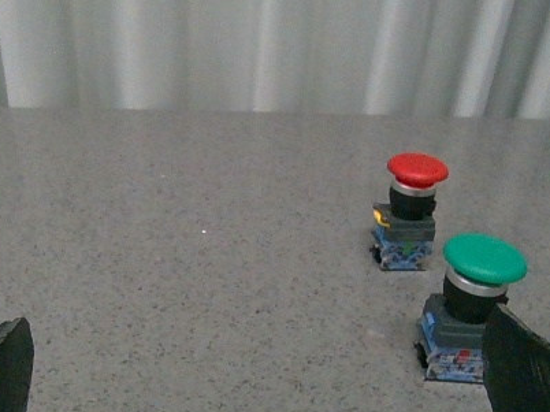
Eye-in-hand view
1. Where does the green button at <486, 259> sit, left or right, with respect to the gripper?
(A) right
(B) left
A
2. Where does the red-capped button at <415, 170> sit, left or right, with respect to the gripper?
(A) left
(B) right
B
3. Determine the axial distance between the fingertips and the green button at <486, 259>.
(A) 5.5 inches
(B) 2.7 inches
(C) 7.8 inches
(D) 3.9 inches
A
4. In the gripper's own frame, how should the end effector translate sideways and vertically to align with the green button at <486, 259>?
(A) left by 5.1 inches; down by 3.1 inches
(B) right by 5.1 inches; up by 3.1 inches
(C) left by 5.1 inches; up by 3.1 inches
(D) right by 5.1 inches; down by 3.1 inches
D
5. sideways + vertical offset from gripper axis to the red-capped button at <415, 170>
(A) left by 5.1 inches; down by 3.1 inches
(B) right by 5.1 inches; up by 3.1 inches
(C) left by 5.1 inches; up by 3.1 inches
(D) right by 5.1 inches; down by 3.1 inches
D
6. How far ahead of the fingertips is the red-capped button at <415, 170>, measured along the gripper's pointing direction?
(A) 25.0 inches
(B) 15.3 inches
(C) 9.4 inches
C
